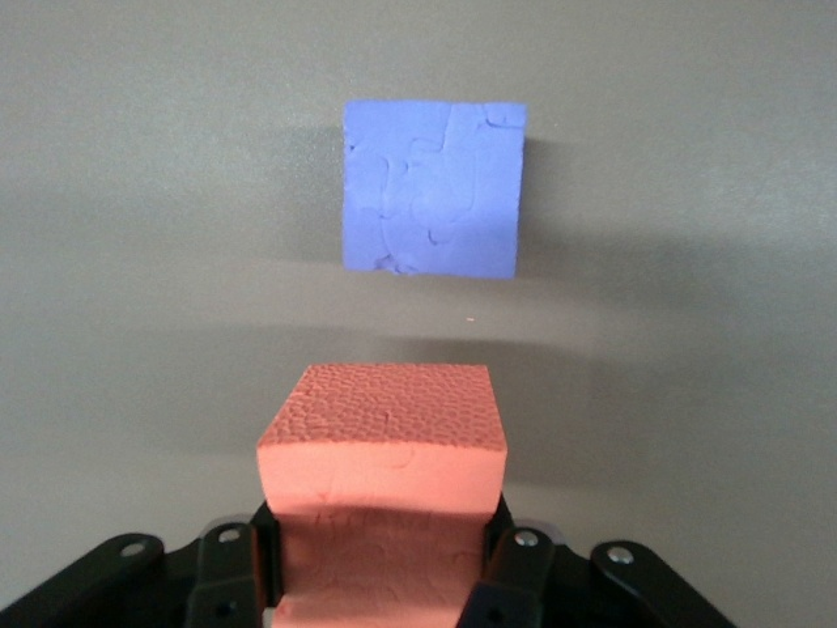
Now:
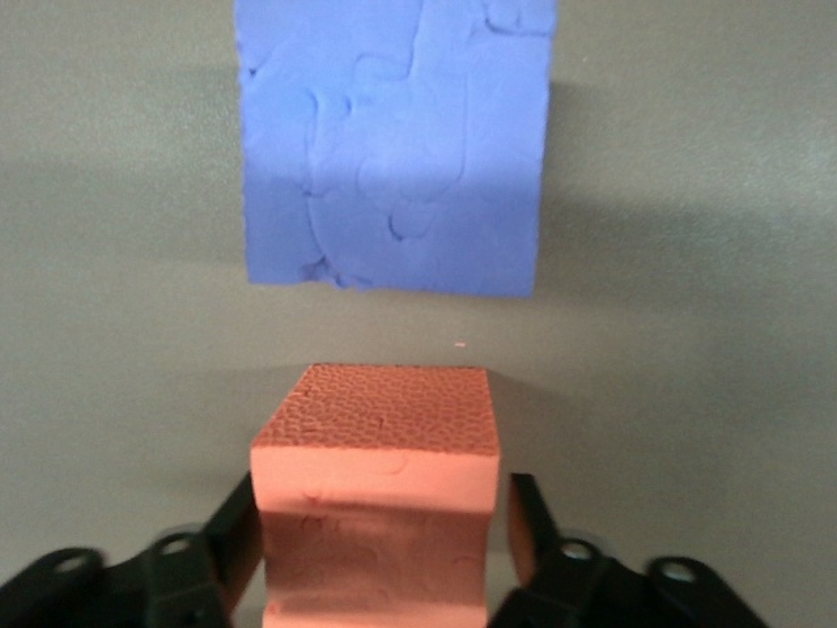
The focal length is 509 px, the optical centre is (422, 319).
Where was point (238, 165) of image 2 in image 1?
[319, 194]
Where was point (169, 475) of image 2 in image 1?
[259, 414]
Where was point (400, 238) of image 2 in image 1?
[435, 244]
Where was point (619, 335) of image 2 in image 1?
[582, 313]
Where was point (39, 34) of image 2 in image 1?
[191, 108]
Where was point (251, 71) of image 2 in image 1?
[351, 147]
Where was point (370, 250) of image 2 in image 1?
[417, 250]
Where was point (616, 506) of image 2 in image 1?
[583, 439]
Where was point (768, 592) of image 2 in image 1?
[695, 505]
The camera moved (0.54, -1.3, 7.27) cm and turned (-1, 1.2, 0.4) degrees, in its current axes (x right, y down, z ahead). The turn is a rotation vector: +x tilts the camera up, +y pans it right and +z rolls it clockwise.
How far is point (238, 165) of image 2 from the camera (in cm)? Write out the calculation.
In image 1: (319, 194)
Lens distortion: small
Without the rotation = (319, 194) rotated by (1, -1.2, -0.4) degrees = (306, 185)
Parallax in x = 306 − 238 = 68 px
Pixels from centre = 306 − 422 = -116 px
Depth = (focal length × move right − pixels from centre × move ahead) / parallax = (509 × 0.54 − (-116) × 7.27) / 68 = (274.86 − (-843.32)) / 68 = 1118.18 / 68 = 16.4 cm
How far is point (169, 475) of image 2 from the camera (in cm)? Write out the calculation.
In image 1: (259, 414)
Lens distortion: small
Without the rotation = (259, 414) rotated by (1, -1.2, -0.4) degrees = (248, 407)
Parallax in x = 248 − 169 = 79 px
Pixels from centre = 248 − 422 = -174 px
Depth = (focal length × move right − pixels from centre × move ahead) / parallax = (509 × 0.54 − (-174) × 7.27) / 79 = (274.86 − (-1264.98)) / 79 = 1539.84 / 79 = 19.5 cm
